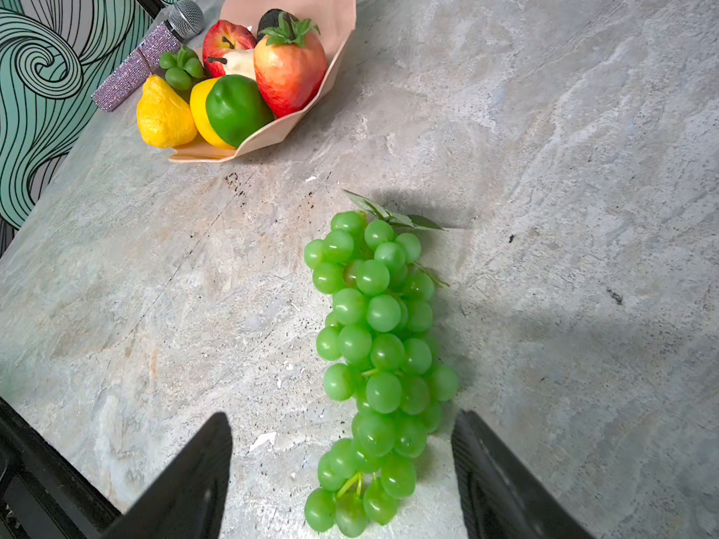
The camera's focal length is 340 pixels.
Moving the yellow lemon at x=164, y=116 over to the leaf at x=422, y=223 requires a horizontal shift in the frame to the right.
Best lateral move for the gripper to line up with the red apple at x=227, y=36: left.
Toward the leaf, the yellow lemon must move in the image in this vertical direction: down.
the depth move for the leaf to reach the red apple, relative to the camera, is farther
